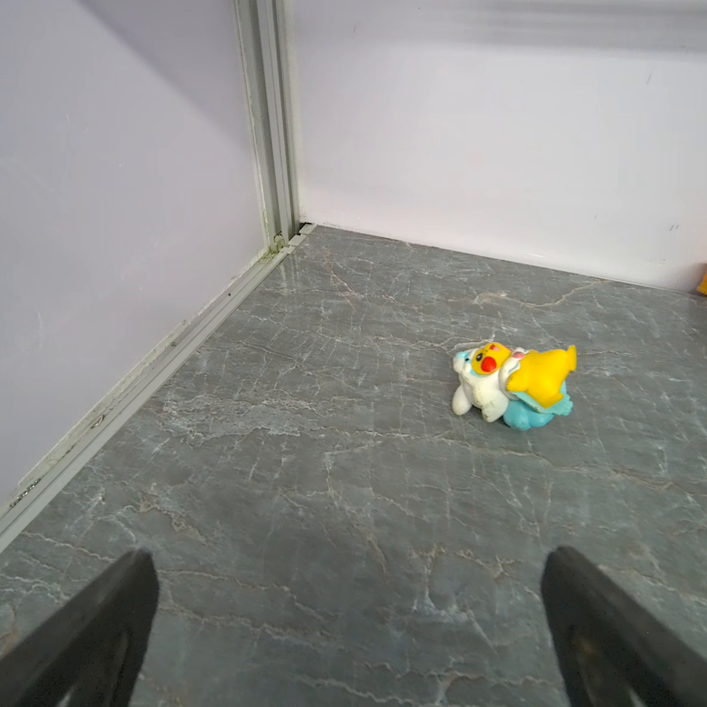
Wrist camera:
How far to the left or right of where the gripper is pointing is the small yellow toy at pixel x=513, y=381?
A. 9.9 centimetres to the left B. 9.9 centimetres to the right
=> B. 9.9 centimetres to the right
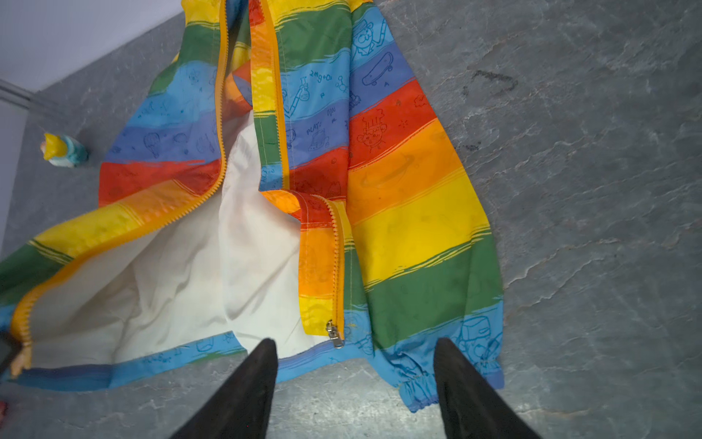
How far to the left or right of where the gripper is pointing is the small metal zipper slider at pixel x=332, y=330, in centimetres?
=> 1.5 centimetres to the left
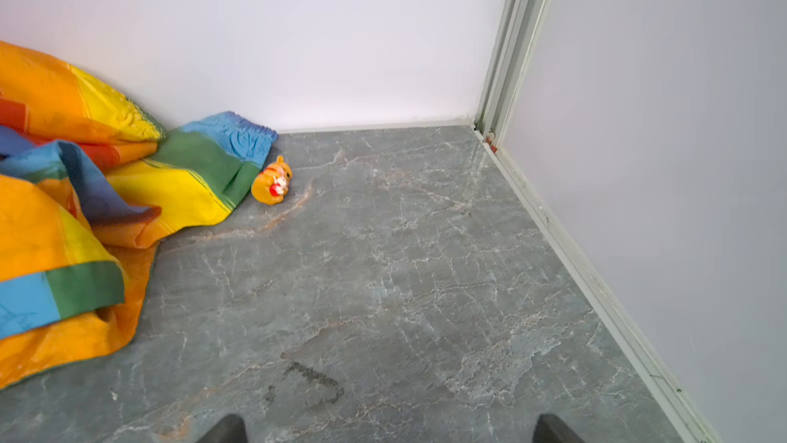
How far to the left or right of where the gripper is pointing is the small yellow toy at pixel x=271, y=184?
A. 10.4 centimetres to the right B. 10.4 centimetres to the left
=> B. 10.4 centimetres to the left
